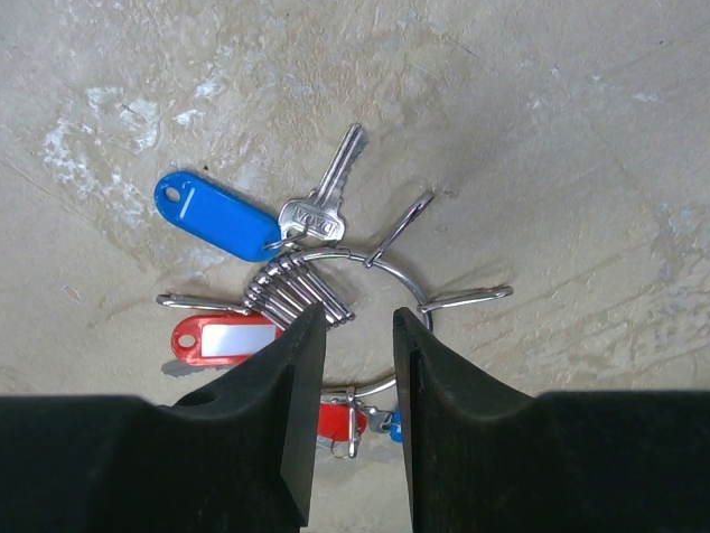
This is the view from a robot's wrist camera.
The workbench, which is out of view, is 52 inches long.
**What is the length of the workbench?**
The workbench is 52 inches long.

**Compute the depth of the red tag at x=226, y=339 in camera coordinates.**
~18cm

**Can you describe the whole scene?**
A large silver ring holding several metal clips lies on a worn, beige-grey surface, with keys and red and blue plastic tags around it. Two dark gripper fingers reach in from the bottom of the view and hide part of the ring.

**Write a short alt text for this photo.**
A large metal ring with keys, colored tags and metal clips lies on a worn floor, with two black gripper fingers in front of it.

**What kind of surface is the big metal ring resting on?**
The ring is resting on a scuffed, beige-grey surface that looks like bare concrete.

**distance camera the spot at x=498, y=236**
~17cm

**From where the camera stands, is the silver key at x=329, y=188 or the spot at x=346, y=441 closer?**
The silver key at x=329, y=188

**Depth reading at the blue tag at x=215, y=216?**
~16cm

